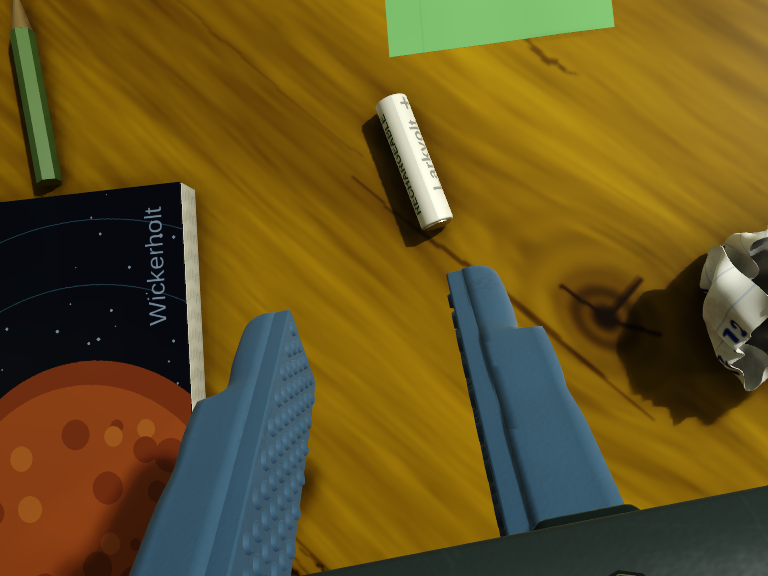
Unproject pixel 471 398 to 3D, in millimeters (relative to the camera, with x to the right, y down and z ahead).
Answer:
(14, 17, 108)

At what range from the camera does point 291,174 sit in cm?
23.3

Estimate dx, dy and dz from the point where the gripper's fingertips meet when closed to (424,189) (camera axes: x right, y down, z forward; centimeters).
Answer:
(1.4, -3.9, 6.3)

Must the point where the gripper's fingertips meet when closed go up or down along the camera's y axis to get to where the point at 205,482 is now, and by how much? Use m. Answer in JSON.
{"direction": "down", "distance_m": 0.019}

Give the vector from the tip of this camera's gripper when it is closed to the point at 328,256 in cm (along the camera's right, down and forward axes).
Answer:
(-1.7, -1.9, 7.7)

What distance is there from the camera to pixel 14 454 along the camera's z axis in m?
0.226

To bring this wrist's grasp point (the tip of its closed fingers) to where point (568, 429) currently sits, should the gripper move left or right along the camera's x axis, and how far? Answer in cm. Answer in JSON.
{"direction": "right", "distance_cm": 2.6}

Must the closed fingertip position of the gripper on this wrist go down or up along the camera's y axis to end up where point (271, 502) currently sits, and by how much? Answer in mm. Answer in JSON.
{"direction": "down", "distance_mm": 24}

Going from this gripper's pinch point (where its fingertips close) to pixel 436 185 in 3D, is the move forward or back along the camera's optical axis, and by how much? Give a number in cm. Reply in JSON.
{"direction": "forward", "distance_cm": 6.5}

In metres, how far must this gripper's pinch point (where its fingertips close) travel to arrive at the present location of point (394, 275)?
0.074

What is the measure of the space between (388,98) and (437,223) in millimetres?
43

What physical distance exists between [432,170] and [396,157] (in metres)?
0.012

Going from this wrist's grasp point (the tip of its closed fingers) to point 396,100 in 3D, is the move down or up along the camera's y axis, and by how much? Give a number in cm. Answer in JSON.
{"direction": "up", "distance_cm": 6.8}

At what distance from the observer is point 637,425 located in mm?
211

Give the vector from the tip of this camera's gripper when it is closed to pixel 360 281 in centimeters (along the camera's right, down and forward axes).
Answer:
(-0.6, -1.1, 7.5)

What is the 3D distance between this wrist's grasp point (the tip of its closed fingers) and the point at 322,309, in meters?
0.078

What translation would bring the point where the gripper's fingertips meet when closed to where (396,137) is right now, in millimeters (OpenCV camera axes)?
(5, -56, 67)

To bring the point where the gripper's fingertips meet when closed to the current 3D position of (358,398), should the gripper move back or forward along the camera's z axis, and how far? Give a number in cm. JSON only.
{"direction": "forward", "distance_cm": 7.1}

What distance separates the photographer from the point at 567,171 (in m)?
0.220
